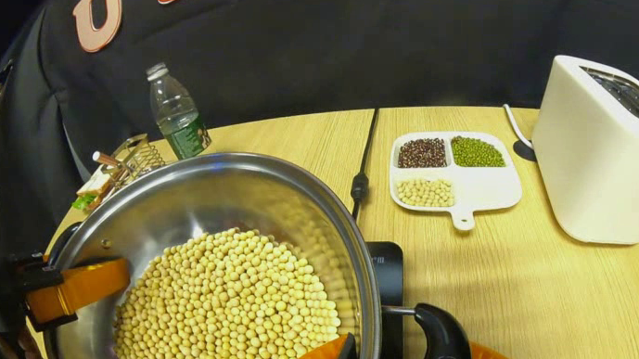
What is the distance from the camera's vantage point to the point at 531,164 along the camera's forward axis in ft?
1.107

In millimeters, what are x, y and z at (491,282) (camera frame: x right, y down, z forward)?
(153, 102, 229)

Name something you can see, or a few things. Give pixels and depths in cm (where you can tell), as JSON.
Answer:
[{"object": "white toaster", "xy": [612, 149], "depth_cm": 16.9}, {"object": "cord", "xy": [360, 186]}]

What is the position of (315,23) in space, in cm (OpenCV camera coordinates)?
(-2.6, -33.8, 51.5)

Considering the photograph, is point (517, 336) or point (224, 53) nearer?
point (517, 336)

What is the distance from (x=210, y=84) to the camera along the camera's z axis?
65.3cm

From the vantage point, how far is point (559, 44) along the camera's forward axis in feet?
1.306

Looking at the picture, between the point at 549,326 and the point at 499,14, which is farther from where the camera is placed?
the point at 499,14

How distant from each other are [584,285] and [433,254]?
16.2 centimetres

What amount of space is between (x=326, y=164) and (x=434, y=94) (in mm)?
308

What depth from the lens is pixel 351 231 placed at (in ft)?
0.474

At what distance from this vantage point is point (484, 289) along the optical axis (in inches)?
8.89

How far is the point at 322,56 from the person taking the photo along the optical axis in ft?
1.856

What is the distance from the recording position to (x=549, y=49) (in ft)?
1.367

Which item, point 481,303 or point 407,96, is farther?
point 407,96

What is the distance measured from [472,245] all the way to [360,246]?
0.621 ft

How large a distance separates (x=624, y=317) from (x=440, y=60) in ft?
1.806

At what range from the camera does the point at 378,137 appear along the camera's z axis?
461mm
